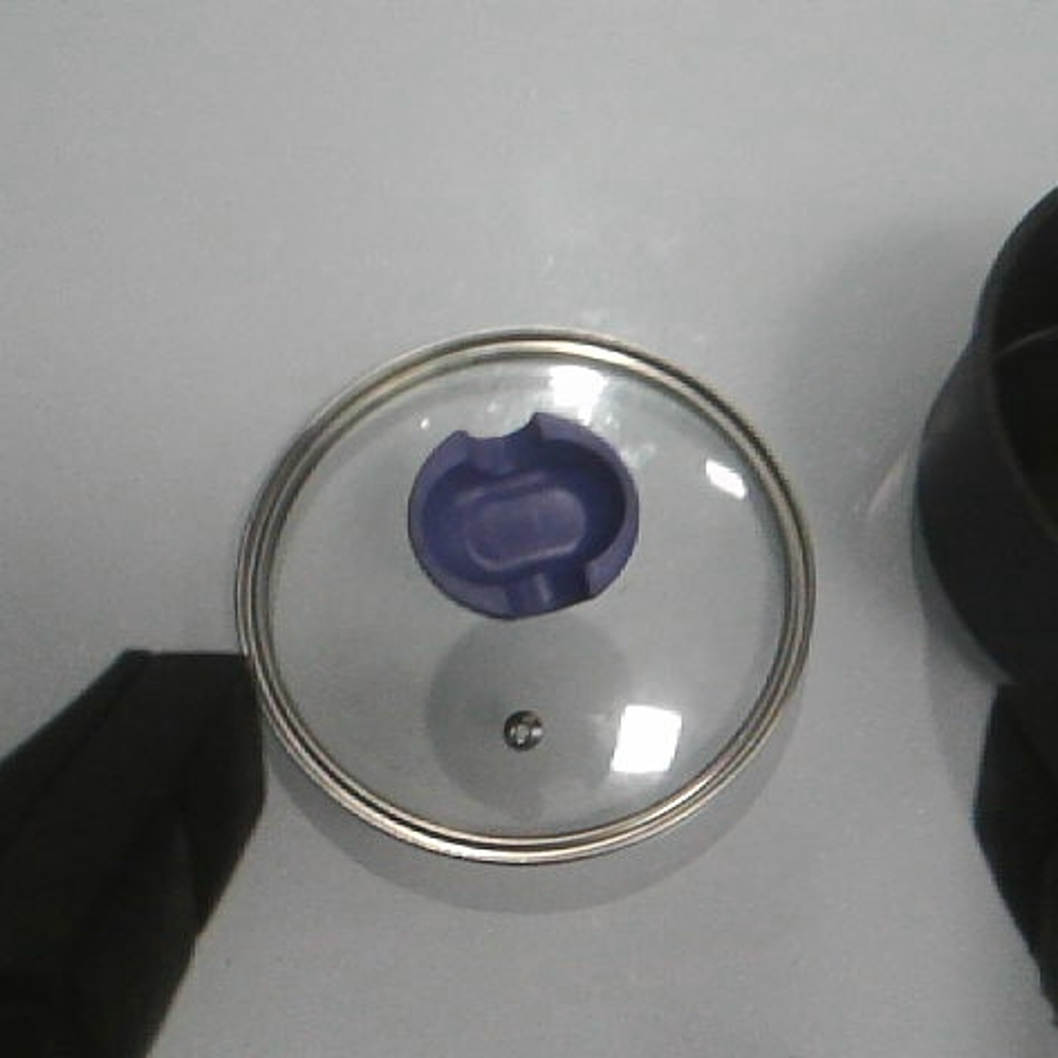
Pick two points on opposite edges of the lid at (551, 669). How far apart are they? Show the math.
Physical size ≈ 17.2 cm
Edge pixels: (443, 343), (611, 849)
Apparent size = √((611 - 443)² + (849 - 343)²) = 533 px
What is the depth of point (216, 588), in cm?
33.9
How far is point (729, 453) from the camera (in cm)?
36.3
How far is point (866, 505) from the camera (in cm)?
35.8
